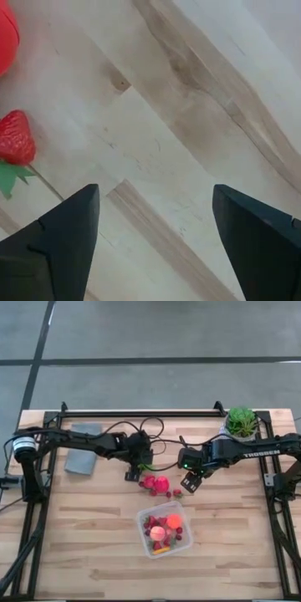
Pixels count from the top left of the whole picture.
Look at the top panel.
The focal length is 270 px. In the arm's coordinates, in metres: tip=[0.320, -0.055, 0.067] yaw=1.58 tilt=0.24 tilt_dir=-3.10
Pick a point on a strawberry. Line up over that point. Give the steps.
Strawberry: at (9, 138)
Where the gripper would land: (154, 163)
Gap right in the image ≈ -0.084 m
Gap up in the image ≈ 0.019 m
Image right, in the arm's axes = (cos(yaw), sin(yaw)) = (cos(1.58), sin(1.58)) = (-0.009, 1.000)
Image up, in the arm's axes = (-sin(yaw), cos(yaw)) = (-1.000, -0.009)
Move = gap right × image right + gap up × image up = -0.084 × (-0.009, 1.000) + 0.019 × (-1.000, -0.009) = (-0.018, -0.084) m
Target = tip + move = (0.320, -0.055) + (-0.018, -0.084) = (0.302, -0.139) m
Distance to move = √((-0.018)² + (-0.084)²) = 0.086 m
Lined up before moving (within 0.02 m)? 0.086 ≥ 0.02, so no
